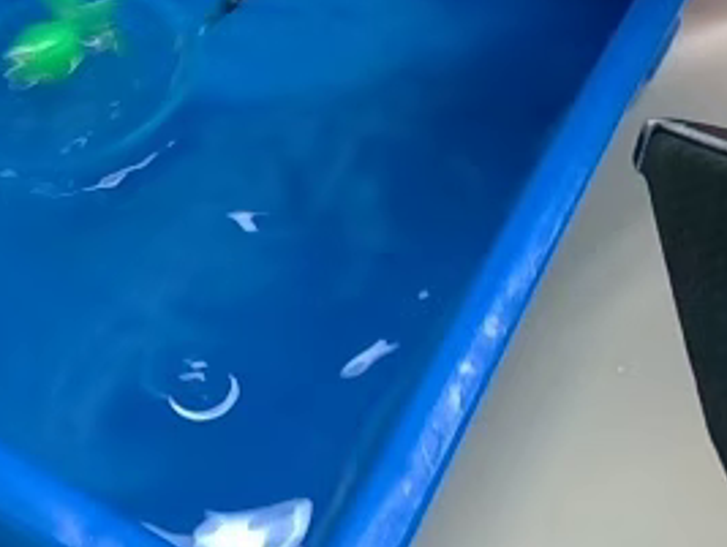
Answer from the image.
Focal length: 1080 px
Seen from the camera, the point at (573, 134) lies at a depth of 225mm.
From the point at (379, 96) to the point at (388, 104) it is 4mm.
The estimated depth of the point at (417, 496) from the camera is 174mm.
